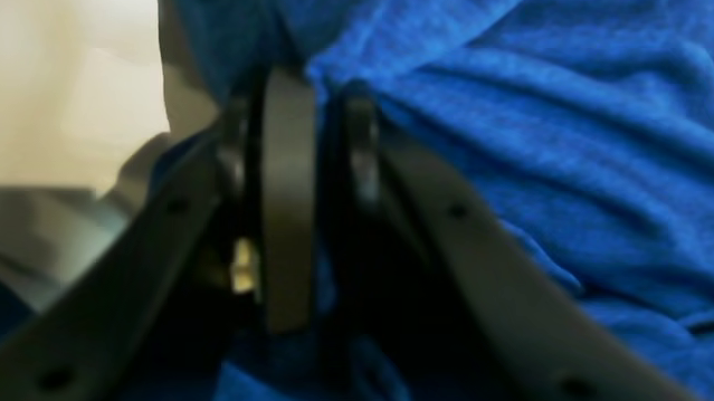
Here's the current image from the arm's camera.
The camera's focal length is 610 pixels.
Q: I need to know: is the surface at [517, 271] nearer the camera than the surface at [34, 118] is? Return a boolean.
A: true
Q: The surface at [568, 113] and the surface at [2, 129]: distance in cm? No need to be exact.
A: 16 cm
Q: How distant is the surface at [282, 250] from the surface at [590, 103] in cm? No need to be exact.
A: 11 cm
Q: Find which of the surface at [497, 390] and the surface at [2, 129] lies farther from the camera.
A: the surface at [2, 129]
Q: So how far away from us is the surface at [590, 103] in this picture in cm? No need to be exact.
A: 17 cm
